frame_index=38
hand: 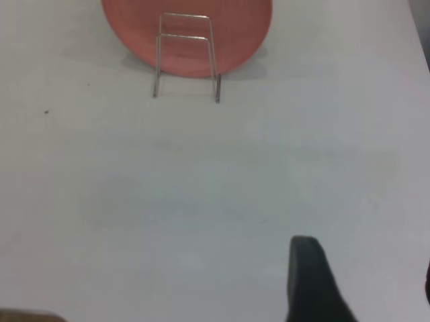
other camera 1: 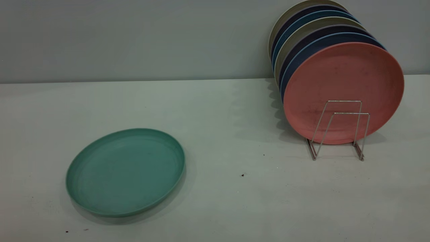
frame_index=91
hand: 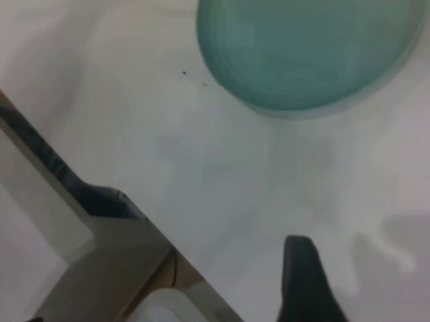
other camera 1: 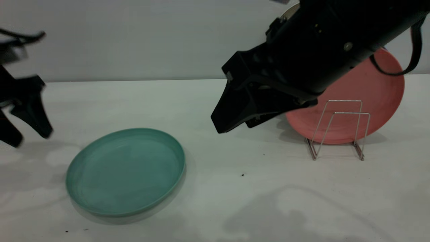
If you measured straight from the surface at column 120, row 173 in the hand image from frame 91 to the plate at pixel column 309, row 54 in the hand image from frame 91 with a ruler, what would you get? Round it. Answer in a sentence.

Between the surface at column 120, row 173 in the hand image from frame 91 and the plate at pixel column 309, row 54 in the hand image from frame 91, the distance is 9 in.

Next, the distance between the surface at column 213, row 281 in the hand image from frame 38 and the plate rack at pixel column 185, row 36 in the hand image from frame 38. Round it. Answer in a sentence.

Between the surface at column 213, row 281 in the hand image from frame 38 and the plate rack at pixel column 185, row 36 in the hand image from frame 38, the distance is 12 in.

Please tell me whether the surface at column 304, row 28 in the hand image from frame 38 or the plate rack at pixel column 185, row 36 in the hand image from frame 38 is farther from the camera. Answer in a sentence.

Given the surface at column 304, row 28 in the hand image from frame 38 and the plate rack at pixel column 185, row 36 in the hand image from frame 38, the farther one from the lens is the surface at column 304, row 28 in the hand image from frame 38.

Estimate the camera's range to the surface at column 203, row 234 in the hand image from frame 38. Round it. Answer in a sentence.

From where the picture was taken, the surface at column 203, row 234 in the hand image from frame 38 is about 18 in away.

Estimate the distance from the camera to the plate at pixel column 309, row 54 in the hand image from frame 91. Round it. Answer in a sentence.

The range from the camera to the plate at pixel column 309, row 54 in the hand image from frame 91 is 14 in.

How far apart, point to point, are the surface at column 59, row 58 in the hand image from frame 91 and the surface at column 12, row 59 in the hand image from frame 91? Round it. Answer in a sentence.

The real-world distance between the surface at column 59, row 58 in the hand image from frame 91 and the surface at column 12, row 59 in the hand image from frame 91 is approximately 3 in.

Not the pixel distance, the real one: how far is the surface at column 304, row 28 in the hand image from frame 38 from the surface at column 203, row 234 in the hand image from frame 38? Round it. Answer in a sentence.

The straight-line distance between the surface at column 304, row 28 in the hand image from frame 38 and the surface at column 203, row 234 in the hand image from frame 38 is 15 in.

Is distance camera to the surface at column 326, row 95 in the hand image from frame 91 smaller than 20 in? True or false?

True

